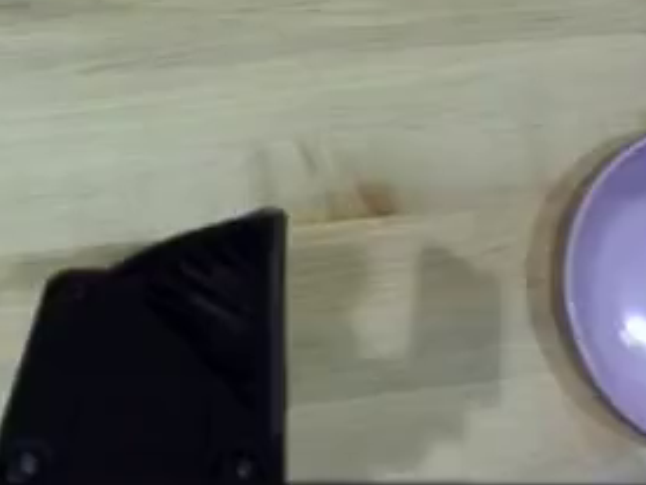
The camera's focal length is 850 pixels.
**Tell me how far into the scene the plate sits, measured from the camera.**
Roughly 47.6 cm.

